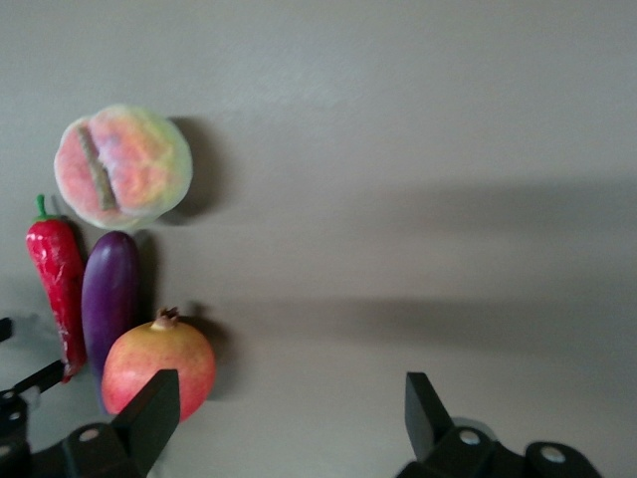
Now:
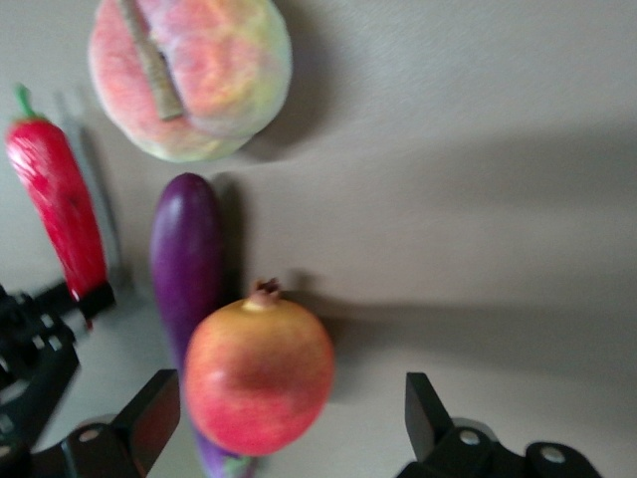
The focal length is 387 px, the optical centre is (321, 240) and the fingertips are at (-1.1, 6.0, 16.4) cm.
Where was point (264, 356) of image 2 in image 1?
[160, 360]
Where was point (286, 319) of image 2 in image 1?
[179, 336]
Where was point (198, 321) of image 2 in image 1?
[118, 336]
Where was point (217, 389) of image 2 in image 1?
[125, 383]
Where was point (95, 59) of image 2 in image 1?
[58, 166]
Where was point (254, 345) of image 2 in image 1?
[154, 353]
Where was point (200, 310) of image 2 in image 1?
[119, 328]
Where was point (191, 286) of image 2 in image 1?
[113, 311]
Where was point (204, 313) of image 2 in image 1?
[123, 330]
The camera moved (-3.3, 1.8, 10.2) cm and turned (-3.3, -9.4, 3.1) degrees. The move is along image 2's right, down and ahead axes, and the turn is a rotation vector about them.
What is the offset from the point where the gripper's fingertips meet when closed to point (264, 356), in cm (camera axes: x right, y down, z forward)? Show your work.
Match in image 1: (160, 360)
Lens distortion: small
Without the rotation = (160, 360) rotated by (3.3, 9.4, -3.1) degrees = (238, 337)
Shift in x = 238 − 264 = -26 px
Pixels from centre = 238 − 321 = -83 px
Depth = (focal length × move right − pixels from centre × move ahead) ÷ shift = (387 × (-3.3) − (-83) × 10.2) ÷ (-26) = (-1277.1 − (-846.6)) ÷ (-26) = -430.5 ÷ (-26) = 16.6 cm
Right of the camera = (x − centre x) × depth ÷ focal length = (264 − 321) × 16.6 ÷ 387 = -2.4 cm
Down from the camera = (y − centre y) × depth ÷ focal length = (356 − 240) × 16.6 ÷ 387 = 5.0 cm
Offset = (right, down, depth) − fingertips = (-2.4, 5.0, 16.6) − (-1.1, 6.0, 16.4) = (-1.3, -1.0, 0.2) cm
Between the fingers? yes
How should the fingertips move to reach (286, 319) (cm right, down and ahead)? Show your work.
Match in image 1: (179, 336)
Lens distortion: small
Without the rotation = (179, 336) rotated by (3.3, 9.4, -3.1) degrees = (253, 314)
Shift in x = 253 − 286 = -33 px
Pixels from centre = 253 − 321 = -68 px
Depth = (focal length × move right − pixels from centre × move ahead) ÷ shift = (387 × (-3.3) − (-68) × 10.2) ÷ (-33) = (-1277.1 − (-693.6)) ÷ (-33) = -583.5 ÷ (-33) = 17.7 cm
Right of the camera = (x − centre x) × depth ÷ focal length = (286 − 321) × 17.7 ÷ 387 = -1.6 cm
Down from the camera = (y − centre y) × depth ÷ focal length = (319 − 240) × 17.7 ÷ 387 = 3.6 cm
Offset = (right, down, depth) − fingertips = (-1.6, 3.6, 17.7) − (-1.1, 6.0, 16.4) = (-0.5, -2.4, 1.3) cm
Between the fingers? no
